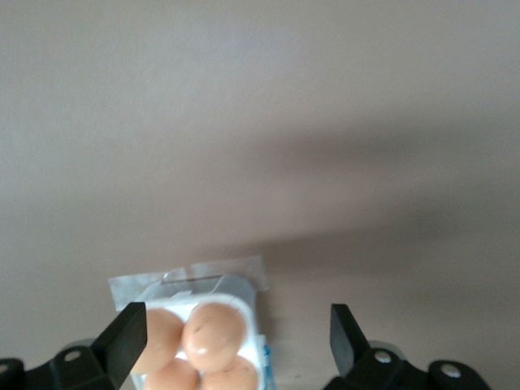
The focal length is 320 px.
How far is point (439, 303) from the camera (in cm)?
23.9
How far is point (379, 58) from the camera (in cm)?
19.9
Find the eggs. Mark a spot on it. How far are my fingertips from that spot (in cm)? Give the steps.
Where the fingertips would meet: pixel (241, 310), depth ≈ 16.4 cm
Eggs: pixel (214, 331), depth ≈ 20.8 cm
Ahead = object depth − fingertip depth = 20.8 − 16.4 = 4.4 cm
Right of the fingertips ≈ -2.1 cm
Down from the fingertips ≈ 3.0 cm
Distance = √(ahead² + right² + down²) = √(4.4² + (-2.1)² + 3.0²) = 5.7 cm
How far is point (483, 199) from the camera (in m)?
0.216
